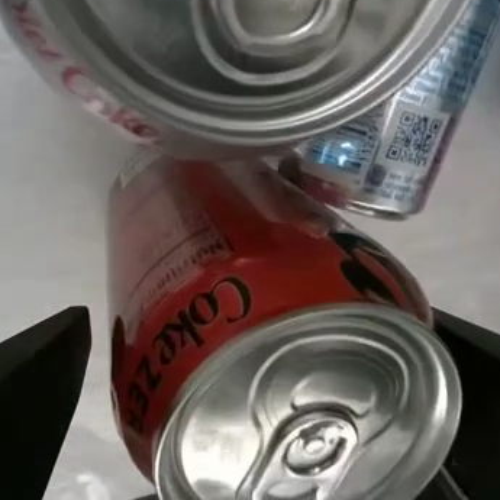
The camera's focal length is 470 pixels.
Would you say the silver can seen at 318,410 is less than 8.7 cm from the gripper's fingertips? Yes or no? yes
